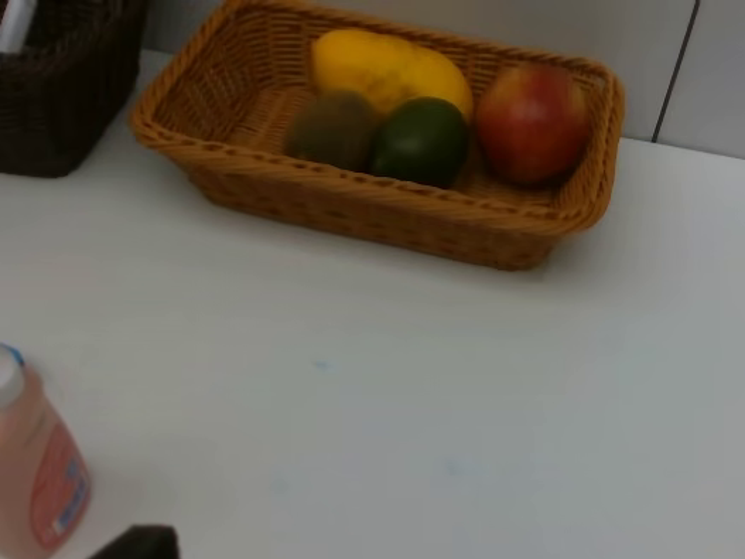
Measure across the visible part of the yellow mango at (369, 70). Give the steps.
Physical size ≈ 11.6 cm
Opposite edges: (313, 60), (470, 90)
Apparent size = √((470 - 313)² + (90 - 60)²) = 160 px
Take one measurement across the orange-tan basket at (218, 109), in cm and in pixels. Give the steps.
Physical size ≈ 30.1 cm
Opposite edges: (153, 84), (612, 178)
Apparent size = √((612 - 153)² + (178 - 84)²) = 469 px
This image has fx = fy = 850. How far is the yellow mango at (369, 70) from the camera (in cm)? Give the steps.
Distance from the camera = focal length × physical size / apparent size = 850 × 11.6 / 160 = 61.6 cm
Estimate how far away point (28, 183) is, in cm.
57.4
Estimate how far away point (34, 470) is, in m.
0.358
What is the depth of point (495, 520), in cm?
43.4
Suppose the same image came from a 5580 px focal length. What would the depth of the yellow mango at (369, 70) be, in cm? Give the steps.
Distance from the camera = focal length × physical size / apparent size = 5580 × 11.6 / 160 = 404.6 cm
